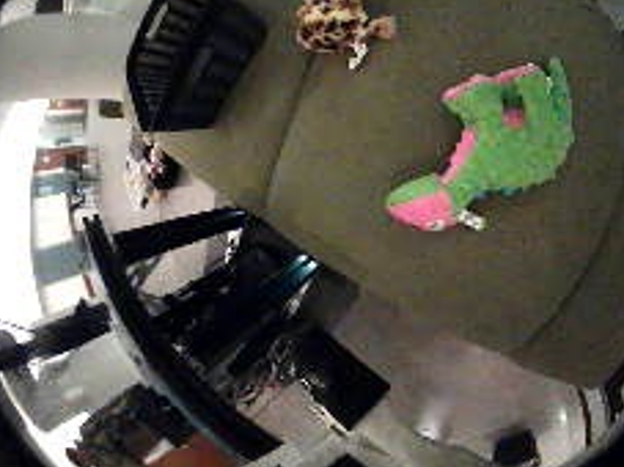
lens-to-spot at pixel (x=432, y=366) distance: 86.0cm.
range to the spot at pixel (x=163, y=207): 160.9cm.
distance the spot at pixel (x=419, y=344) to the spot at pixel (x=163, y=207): 209.6cm.
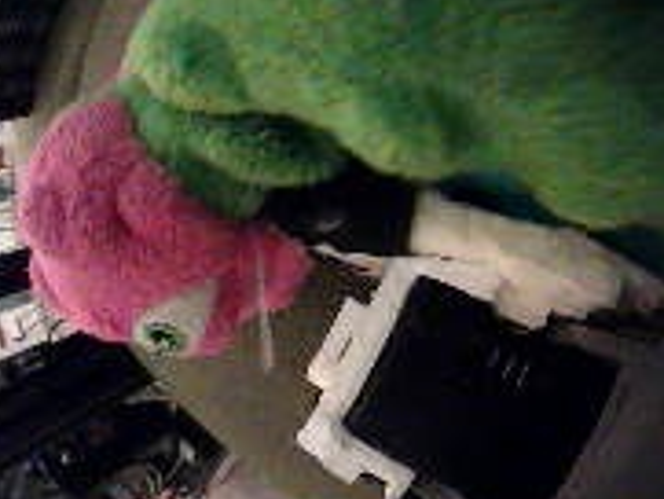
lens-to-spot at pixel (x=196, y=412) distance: 16.4cm.
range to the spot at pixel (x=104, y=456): 29.0cm.
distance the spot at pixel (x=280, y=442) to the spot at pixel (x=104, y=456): 45.5cm.
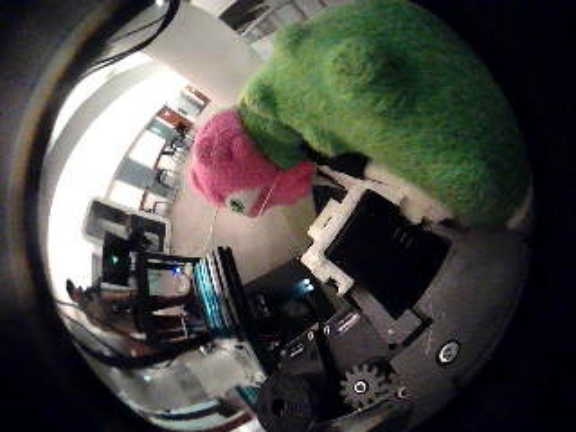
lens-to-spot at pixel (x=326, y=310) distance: 49.2cm.
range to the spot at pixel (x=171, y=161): 392.0cm.
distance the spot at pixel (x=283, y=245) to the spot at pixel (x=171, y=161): 551.5cm.
